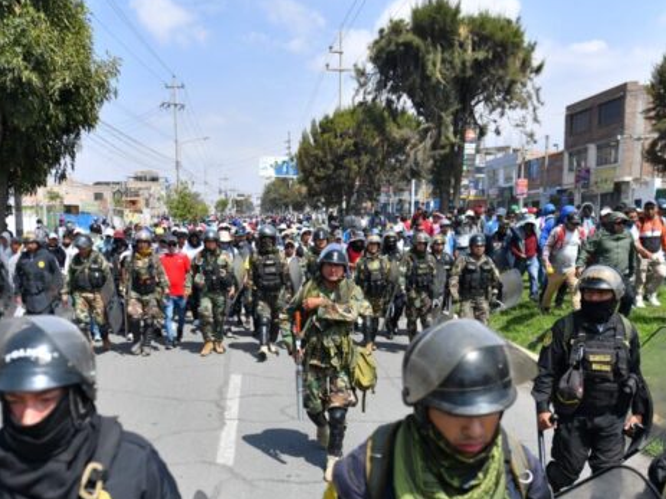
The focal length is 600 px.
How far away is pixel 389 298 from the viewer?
8893 millimetres

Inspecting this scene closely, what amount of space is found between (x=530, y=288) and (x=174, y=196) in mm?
50065

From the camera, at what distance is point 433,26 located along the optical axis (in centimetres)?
2545

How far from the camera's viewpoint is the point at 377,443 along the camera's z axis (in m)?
1.73

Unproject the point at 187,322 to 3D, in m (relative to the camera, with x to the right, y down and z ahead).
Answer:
(-2.89, 1.46, 11.65)

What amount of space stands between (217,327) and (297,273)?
1580 mm

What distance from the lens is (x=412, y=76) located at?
85.1ft

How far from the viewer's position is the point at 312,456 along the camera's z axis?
5011 millimetres

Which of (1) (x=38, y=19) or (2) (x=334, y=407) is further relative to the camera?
(1) (x=38, y=19)

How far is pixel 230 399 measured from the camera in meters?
6.52

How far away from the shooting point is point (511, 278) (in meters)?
8.52

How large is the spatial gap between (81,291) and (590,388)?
700 cm

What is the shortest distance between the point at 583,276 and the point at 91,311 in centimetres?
693

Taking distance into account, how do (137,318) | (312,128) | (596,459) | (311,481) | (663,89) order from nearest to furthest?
(596,459) < (311,481) < (137,318) < (663,89) < (312,128)

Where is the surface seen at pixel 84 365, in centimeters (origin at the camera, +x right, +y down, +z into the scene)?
(-73, 34, 169)

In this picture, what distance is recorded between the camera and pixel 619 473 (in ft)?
6.49

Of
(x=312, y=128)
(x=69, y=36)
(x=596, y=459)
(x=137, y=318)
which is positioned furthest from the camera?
(x=312, y=128)

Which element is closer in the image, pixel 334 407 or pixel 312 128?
pixel 334 407

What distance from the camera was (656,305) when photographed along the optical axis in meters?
10.3

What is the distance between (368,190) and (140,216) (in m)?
22.9

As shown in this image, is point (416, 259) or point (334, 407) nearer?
point (334, 407)

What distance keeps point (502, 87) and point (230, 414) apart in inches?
913

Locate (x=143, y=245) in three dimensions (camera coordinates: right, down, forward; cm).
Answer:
(-280, -6, 862)
